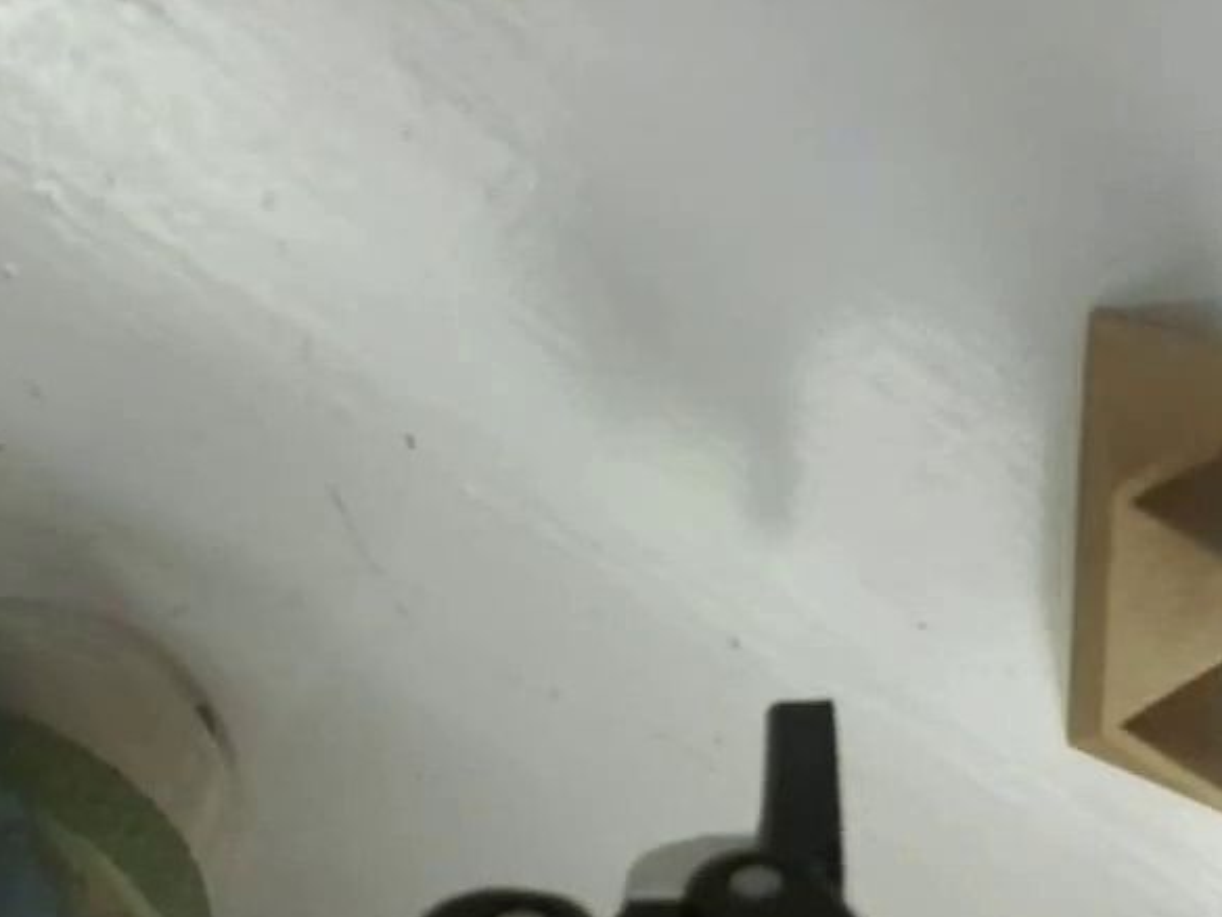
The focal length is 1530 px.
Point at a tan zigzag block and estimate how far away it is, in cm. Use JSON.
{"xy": [1160, 560], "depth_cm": 18.5}
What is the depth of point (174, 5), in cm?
16.6
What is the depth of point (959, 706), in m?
0.215
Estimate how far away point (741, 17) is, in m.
0.169
